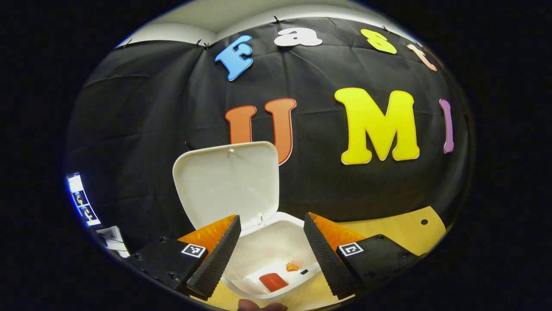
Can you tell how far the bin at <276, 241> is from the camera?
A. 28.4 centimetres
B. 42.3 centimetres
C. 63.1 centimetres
A
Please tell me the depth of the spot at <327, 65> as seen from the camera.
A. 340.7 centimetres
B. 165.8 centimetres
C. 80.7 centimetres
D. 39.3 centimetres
D
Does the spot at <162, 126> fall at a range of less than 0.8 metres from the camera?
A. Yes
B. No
A
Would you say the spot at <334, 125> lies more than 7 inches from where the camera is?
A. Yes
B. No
A
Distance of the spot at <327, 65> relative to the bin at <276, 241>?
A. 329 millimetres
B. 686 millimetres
B
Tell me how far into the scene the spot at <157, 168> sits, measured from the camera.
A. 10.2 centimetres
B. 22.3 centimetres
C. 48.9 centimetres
C
